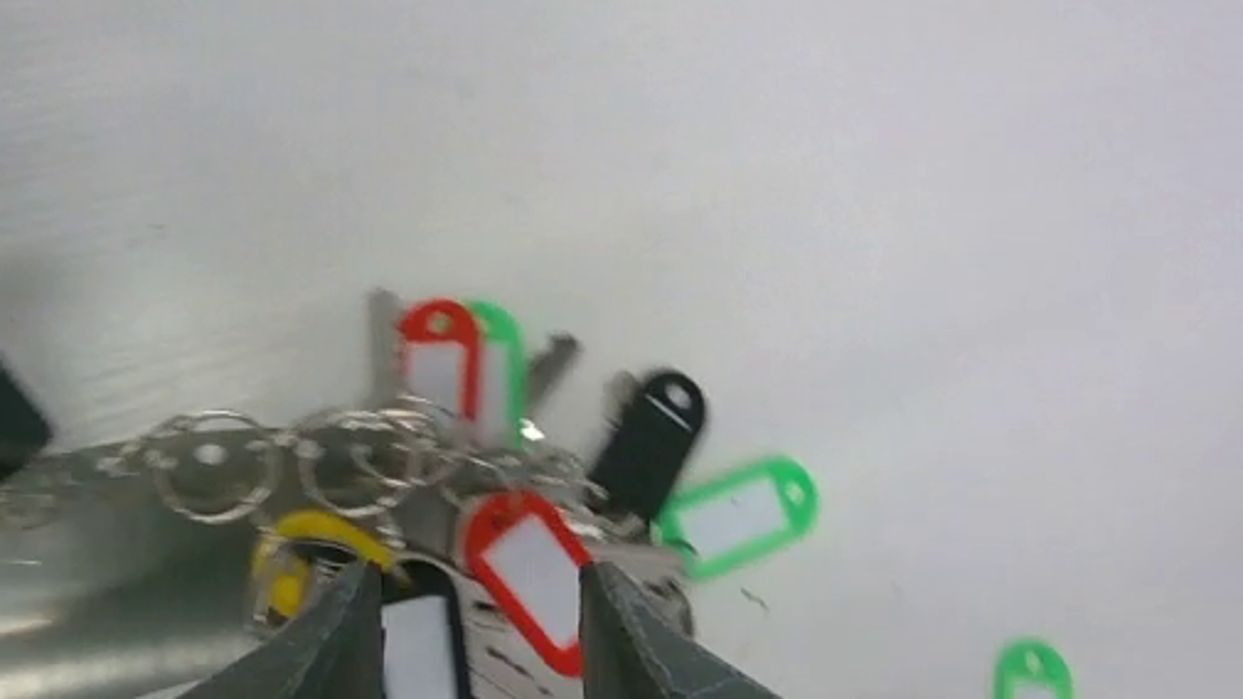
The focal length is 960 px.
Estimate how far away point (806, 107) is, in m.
0.281
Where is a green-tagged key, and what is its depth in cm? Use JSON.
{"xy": [754, 510], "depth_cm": 25.2}
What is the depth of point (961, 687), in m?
0.255
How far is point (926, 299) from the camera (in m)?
0.277
